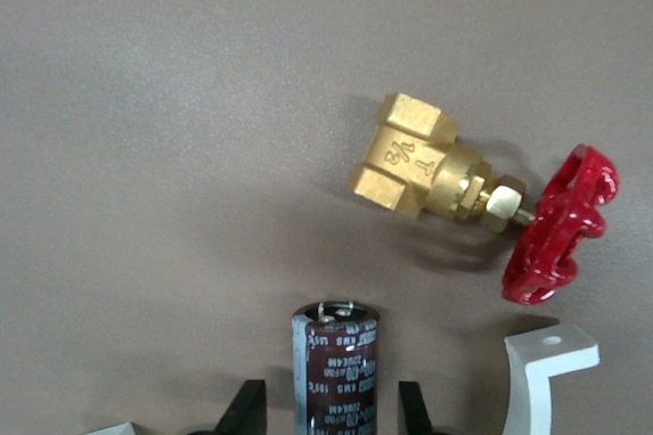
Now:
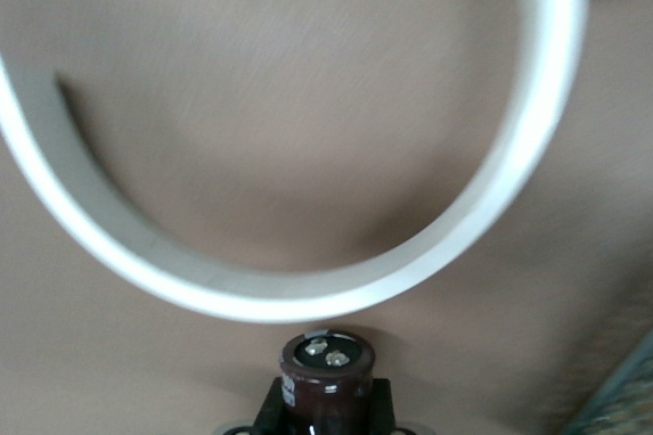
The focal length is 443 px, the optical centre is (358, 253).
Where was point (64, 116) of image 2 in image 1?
out of view
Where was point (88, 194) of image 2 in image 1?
out of view
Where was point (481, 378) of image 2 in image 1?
out of view
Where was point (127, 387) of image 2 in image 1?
out of view
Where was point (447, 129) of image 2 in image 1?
out of view
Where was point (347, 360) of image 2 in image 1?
moved
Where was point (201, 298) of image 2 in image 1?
out of view
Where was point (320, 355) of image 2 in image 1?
moved
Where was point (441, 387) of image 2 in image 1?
out of view
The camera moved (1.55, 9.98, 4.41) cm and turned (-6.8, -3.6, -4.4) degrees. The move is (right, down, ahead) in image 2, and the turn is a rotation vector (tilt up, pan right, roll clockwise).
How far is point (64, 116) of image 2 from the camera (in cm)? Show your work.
In image 1: out of view, so can't triangulate
Estimated depth ≈ 13.8 cm
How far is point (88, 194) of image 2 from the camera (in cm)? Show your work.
In image 1: out of view, so can't triangulate
Estimated depth ≈ 13.2 cm
